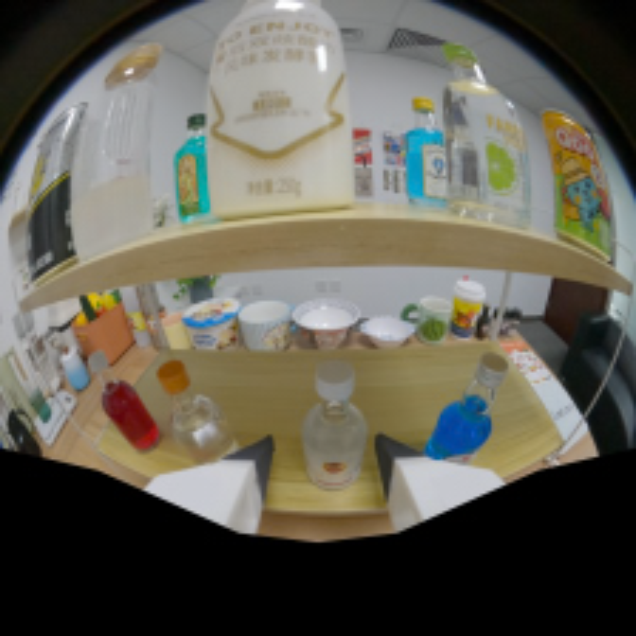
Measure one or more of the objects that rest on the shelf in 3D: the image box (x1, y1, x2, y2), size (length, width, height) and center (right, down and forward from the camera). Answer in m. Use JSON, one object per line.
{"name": "clear bottle with white cap", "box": [304, 361, 369, 488], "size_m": [0.034, 0.027, 0.098], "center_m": [0.010, 0.073, 0.129]}
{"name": "blue liquid bottle", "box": [423, 352, 508, 463], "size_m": [0.039, 0.023, 0.099], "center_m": [0.090, 0.071, 0.123]}
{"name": "clear bottle with orange cap", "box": [156, 361, 238, 463], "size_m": [0.036, 0.023, 0.097], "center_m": [-0.073, 0.075, 0.135]}

